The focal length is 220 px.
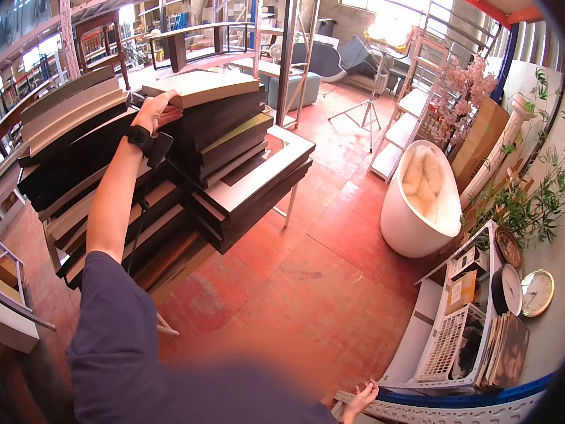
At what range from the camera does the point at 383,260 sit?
5.915 feet

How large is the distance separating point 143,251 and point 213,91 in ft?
1.921

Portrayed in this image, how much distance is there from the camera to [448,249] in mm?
1815

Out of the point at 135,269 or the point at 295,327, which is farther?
the point at 295,327

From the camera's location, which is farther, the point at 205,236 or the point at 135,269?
the point at 205,236

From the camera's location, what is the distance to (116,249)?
0.893 ft

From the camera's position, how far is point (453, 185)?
1.789 metres

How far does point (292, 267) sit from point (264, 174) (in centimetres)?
115.6

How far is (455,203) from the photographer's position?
160.5 centimetres

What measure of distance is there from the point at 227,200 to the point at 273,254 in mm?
1149

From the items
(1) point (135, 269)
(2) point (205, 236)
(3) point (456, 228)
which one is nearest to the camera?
(1) point (135, 269)

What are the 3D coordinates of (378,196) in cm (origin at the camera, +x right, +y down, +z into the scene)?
(106.1, -16.9, 224.3)

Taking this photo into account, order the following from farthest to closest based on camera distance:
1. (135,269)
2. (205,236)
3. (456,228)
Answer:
(456,228) > (205,236) > (135,269)

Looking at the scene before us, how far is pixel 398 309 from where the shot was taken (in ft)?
4.899

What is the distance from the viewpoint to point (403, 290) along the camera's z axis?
160.7 centimetres

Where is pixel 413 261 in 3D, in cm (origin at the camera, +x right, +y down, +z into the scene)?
(126.9, 48.2, 178.6)

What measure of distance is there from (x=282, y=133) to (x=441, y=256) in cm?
208.5

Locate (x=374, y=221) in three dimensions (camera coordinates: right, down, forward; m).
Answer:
(0.924, 0.099, 2.047)

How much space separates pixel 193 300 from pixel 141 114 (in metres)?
1.468

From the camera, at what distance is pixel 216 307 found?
1.426 metres

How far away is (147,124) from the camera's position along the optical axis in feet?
1.054

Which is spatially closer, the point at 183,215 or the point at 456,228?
the point at 183,215

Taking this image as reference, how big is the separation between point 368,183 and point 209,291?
1.988 meters
